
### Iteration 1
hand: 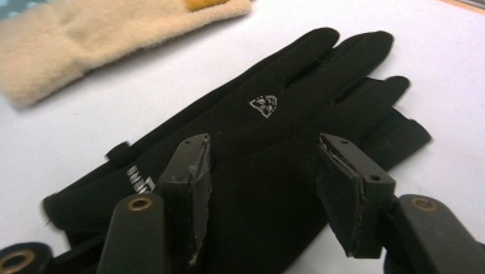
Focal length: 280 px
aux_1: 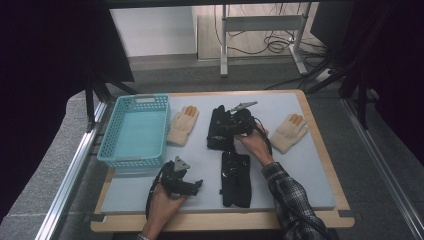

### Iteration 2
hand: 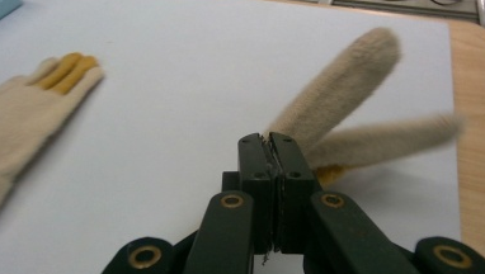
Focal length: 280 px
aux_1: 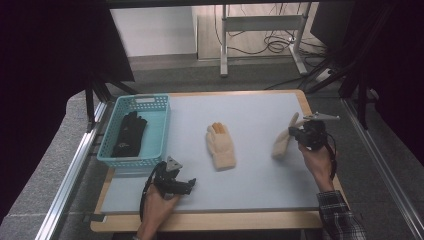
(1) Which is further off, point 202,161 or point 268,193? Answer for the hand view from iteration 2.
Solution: Probably point 202,161.
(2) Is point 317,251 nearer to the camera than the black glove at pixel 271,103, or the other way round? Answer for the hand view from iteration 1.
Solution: Point 317,251, I think.
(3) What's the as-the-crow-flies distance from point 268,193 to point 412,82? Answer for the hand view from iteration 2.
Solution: Close to 0.248 meters.
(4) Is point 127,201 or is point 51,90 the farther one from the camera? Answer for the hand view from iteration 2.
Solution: Point 51,90 is further.
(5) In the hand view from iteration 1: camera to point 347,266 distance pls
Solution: Looks like 0.120 meters.
